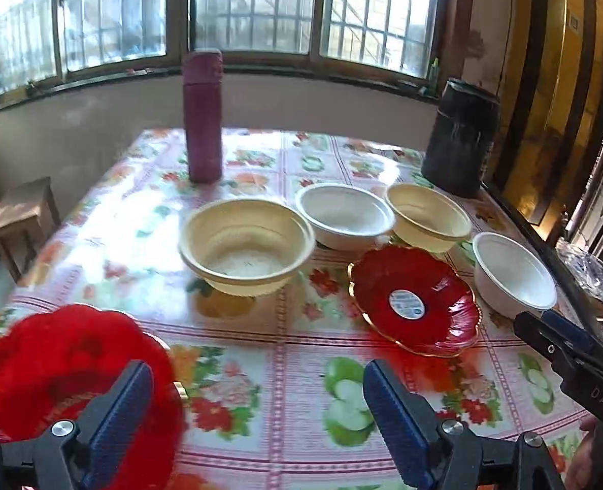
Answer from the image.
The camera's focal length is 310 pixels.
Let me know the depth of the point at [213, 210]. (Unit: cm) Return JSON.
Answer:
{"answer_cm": 36}
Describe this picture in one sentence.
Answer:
Cream and white bowls, red dishes, a maroon flask and a dark container sit on a table with a flowered cloth near barred windows, with gripper jaws in the foreground.
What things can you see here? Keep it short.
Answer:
Bowls, red dishes, flask, dark container, flowered tablecloth, stool, windows, gripper jaws
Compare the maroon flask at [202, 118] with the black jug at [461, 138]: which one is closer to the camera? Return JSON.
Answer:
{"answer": "maroon flask"}
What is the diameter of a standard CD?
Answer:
12 cm
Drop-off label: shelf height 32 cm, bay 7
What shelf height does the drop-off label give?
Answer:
32 cm
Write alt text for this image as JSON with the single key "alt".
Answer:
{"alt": "Bowls and red dishes on a flowered tablecloth, with gripper jaws in front"}
